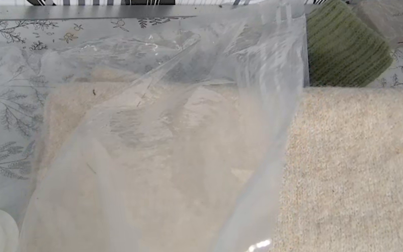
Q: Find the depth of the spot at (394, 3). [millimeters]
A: Roughly 549 mm.
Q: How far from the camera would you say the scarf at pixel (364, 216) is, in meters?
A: Looks like 0.230 m.
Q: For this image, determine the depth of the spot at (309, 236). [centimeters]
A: It's roughly 21.8 cm from the lens.
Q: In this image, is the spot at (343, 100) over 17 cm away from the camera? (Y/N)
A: Y
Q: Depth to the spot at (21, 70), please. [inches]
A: 12.2 in, roughly.
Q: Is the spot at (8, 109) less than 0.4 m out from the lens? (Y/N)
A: Y
